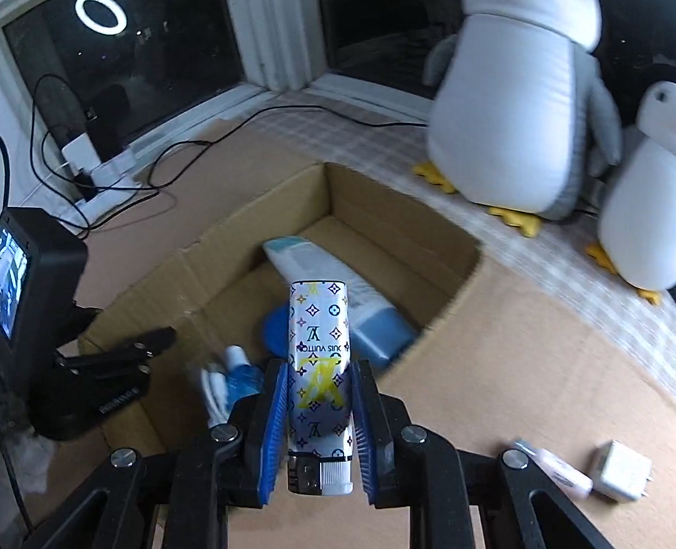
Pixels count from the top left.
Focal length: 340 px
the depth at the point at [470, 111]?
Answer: 26.8cm
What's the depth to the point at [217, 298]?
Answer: 27.9cm
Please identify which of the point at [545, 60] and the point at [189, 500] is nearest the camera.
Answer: the point at [189, 500]
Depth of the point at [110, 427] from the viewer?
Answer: 15.6cm
